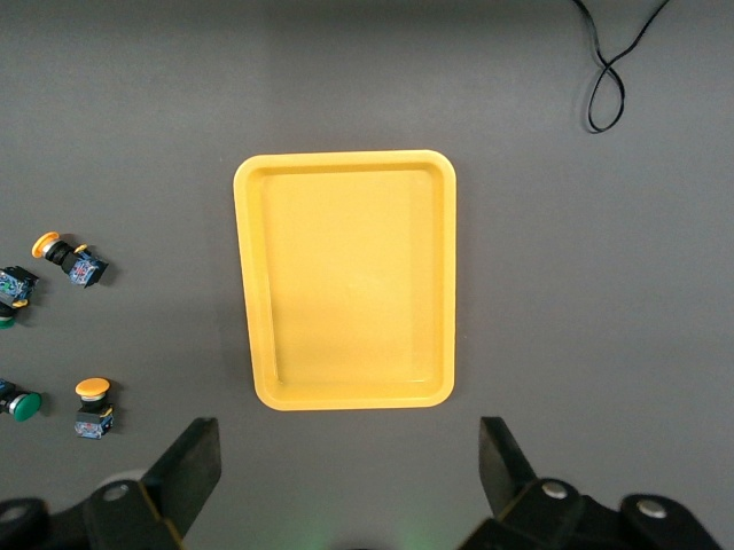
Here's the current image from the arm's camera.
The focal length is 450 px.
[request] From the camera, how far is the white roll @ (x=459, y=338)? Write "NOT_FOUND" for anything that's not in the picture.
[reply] NOT_FOUND
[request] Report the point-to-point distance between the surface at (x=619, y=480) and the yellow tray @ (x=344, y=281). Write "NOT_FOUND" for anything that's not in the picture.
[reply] The distance is about 50 centimeters.
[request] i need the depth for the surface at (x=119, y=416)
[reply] Looks like 64 centimeters.
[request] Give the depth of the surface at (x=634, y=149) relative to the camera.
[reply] Close to 54 centimeters.
